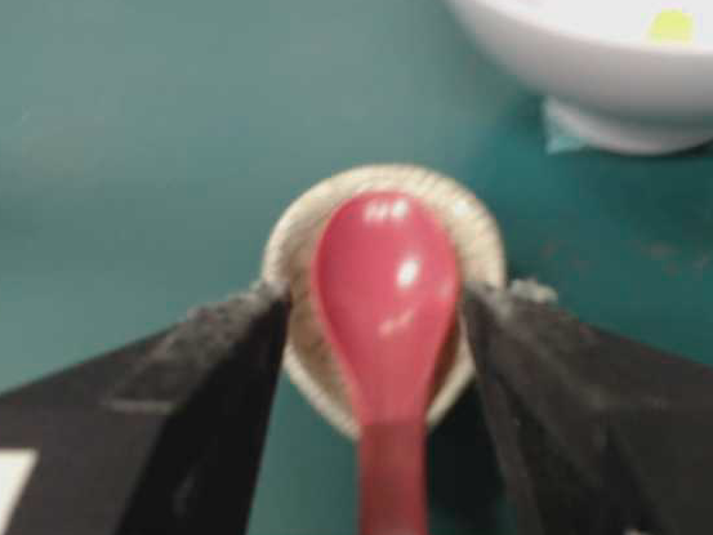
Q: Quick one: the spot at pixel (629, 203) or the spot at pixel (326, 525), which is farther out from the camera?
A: The spot at pixel (629, 203)
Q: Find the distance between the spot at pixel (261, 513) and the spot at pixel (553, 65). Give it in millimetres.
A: 134 millimetres
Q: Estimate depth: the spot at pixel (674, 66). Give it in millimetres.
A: 200 millimetres
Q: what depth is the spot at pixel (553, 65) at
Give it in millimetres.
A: 219 millimetres
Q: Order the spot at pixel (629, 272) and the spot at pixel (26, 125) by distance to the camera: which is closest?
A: The spot at pixel (629, 272)
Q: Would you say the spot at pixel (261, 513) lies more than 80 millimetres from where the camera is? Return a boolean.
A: True
